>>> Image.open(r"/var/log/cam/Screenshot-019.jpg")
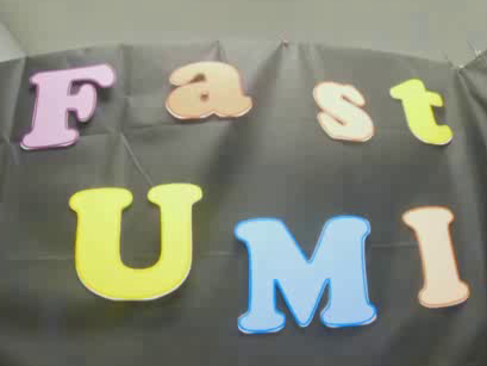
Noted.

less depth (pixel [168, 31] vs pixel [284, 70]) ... pixel [284, 70]
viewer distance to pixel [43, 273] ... 0.862 m
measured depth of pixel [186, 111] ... 1.179 m
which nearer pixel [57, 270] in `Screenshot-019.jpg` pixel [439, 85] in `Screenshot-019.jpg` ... pixel [57, 270] in `Screenshot-019.jpg`
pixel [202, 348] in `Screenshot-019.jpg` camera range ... 0.841 m
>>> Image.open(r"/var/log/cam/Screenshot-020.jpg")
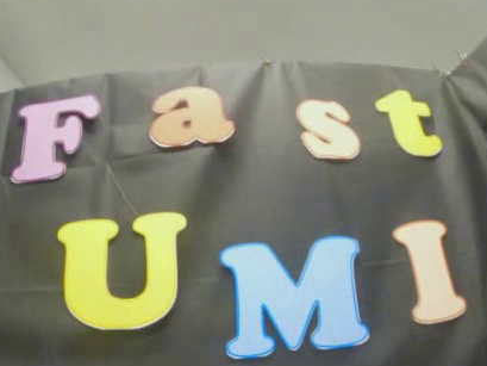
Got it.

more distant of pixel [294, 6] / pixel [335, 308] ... pixel [294, 6]
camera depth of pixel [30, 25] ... 2.318 m
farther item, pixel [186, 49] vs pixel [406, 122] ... pixel [186, 49]
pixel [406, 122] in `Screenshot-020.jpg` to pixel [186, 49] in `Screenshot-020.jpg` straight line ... 1.871 m
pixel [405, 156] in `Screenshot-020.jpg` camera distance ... 1.226 m
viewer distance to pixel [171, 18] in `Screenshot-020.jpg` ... 2.416 m
